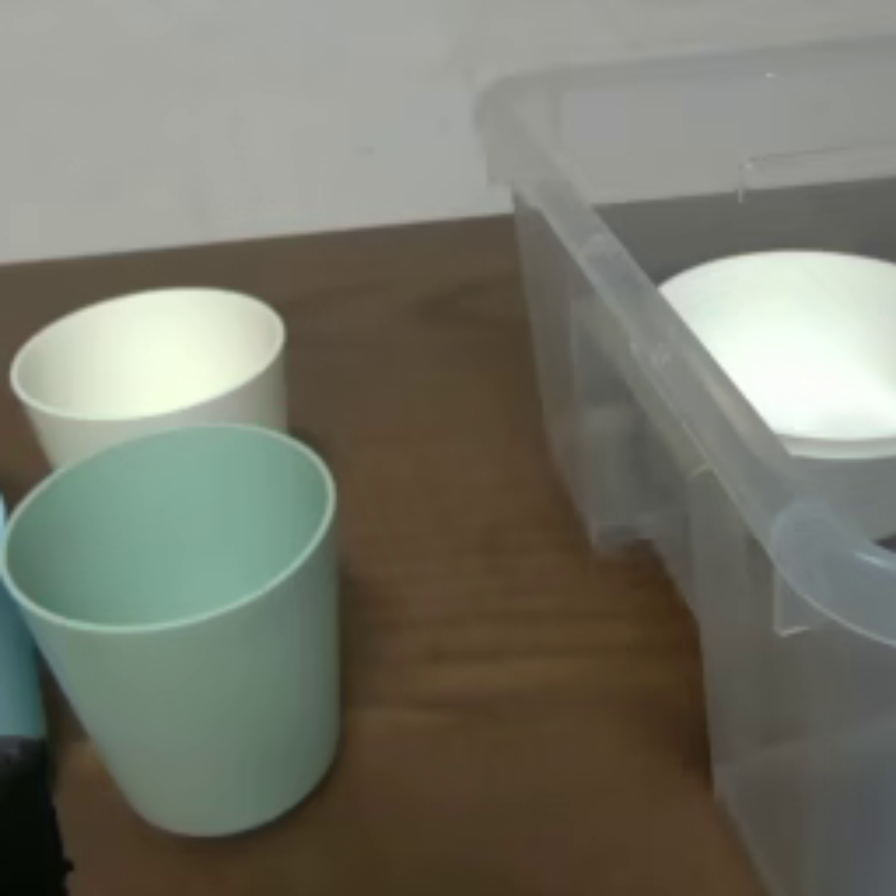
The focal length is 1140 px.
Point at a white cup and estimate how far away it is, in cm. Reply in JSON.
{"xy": [162, 362], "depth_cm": 36.6}
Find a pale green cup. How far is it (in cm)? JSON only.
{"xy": [169, 547], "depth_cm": 30.9}
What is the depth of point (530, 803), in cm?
29.6
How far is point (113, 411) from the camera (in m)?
0.362
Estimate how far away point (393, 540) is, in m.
0.390
